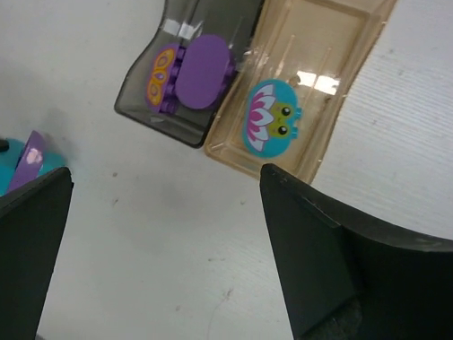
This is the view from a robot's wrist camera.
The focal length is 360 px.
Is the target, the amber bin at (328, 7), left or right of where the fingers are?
right

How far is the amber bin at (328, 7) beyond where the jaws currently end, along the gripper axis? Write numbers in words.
nineteen centimetres

